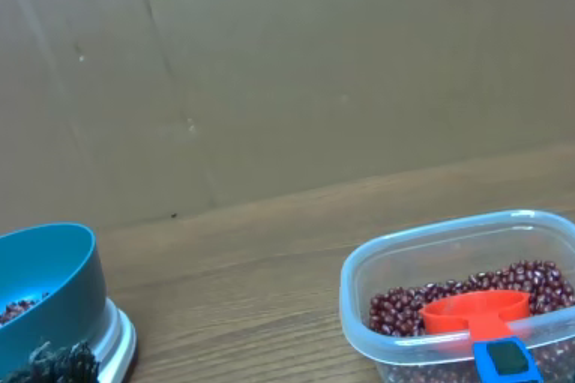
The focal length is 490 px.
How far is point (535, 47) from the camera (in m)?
0.567
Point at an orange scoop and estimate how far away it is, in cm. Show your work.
Position in the image: (478, 317)
Edge pixels: (424, 319), (529, 312)
Apparent span = √((529 − 424)² + (319 − 312)²) = 105 px
Physical span ≈ 6.0 cm
Depth = focal length × physical span ÷ apparent span = 490 × 6.0 ÷ 105 = 28.0 cm
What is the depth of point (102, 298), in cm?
37.9
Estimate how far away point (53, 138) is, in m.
0.610
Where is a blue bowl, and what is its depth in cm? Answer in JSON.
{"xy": [39, 262], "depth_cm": 42.8}
